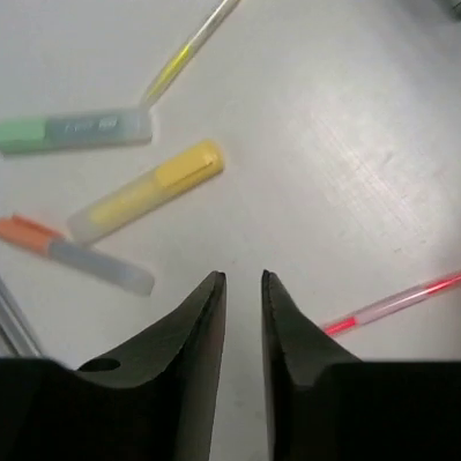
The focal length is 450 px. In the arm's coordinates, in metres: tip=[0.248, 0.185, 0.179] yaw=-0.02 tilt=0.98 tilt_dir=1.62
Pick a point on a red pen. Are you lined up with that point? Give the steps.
Red pen: pixel (414, 295)
Where the gripper would land if lowered straight down: (277, 276)
Error right in the picture ≈ 0.090 m
Error up in the picture ≈ -0.011 m
Picture right, in the arm's axes = (cos(yaw), sin(yaw)) = (cos(-0.02), sin(-0.02)) = (1.000, -0.020)
Picture up, in the arm's axes = (-sin(yaw), cos(yaw)) = (0.020, 1.000)
Move = error right · picture right + error up · picture up = 0.090 · (1.000, -0.020) + (-0.011) · (0.020, 1.000) = (0.090, -0.013) m
Goal = tip + move = (0.248, 0.185) + (0.090, -0.013) = (0.338, 0.172) m
Distance to move = √(0.090² + (-0.013)²) = 0.091 m
Lined up (within 0.02 m)? 0.091 ≥ 0.02, so no
